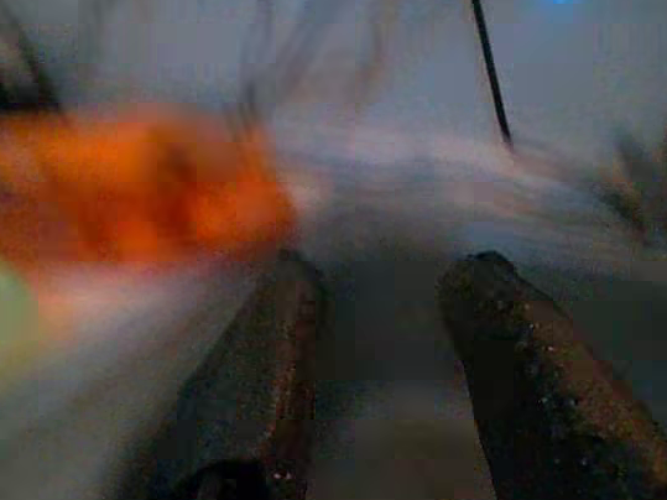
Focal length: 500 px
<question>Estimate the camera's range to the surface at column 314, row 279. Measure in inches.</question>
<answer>3.7 inches.</answer>
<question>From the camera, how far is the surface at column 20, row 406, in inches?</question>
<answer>7.7 inches.</answer>
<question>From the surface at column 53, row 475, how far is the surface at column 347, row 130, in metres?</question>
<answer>0.363 metres.</answer>
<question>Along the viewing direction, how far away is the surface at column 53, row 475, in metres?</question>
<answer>0.168 metres.</answer>
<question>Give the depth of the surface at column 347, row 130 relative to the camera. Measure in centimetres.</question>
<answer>46.2 centimetres.</answer>
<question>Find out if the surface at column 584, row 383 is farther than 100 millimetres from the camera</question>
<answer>No.</answer>
